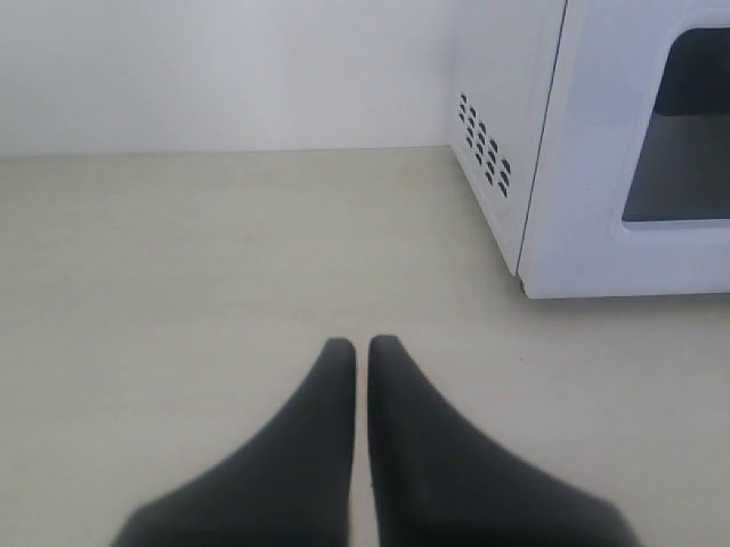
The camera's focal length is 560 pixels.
planar gripper move to the microwave at (589, 108) = 129 millimetres to the right, 33 millimetres up
remaining stroke from the gripper tips to the microwave at (589, 108) = 234 millimetres
